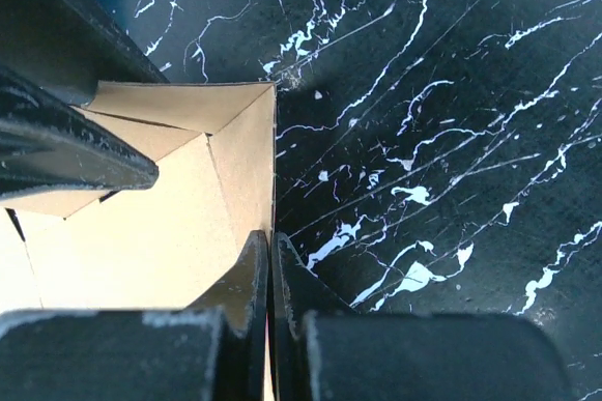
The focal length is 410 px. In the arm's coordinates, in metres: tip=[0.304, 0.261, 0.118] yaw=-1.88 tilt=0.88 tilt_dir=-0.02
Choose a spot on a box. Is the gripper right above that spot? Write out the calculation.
Box: at (144, 249)
Where the gripper would land: (327, 211)
Offset right in the image ≈ -0.115 m
Offset up in the image ≈ -0.025 m
Image right, in the arm's axes = (cos(yaw), sin(yaw)) = (cos(-1.88), sin(-1.88)) = (-0.304, -0.953)
Image up, in the arm's axes = (-sin(yaw), cos(yaw)) = (0.953, -0.304)
Move = offset right × image right + offset up × image up = -0.115 × (-0.304, -0.953) + (-0.025) × (0.953, -0.304) = (0.011, 0.117) m
Target = tip + move = (0.304, 0.261) + (0.011, 0.117) = (0.315, 0.378) m
Distance to move = √(0.011² + 0.117²) = 0.118 m
Lined up (within 0.02 m)? 0.118 ≥ 0.02, so no
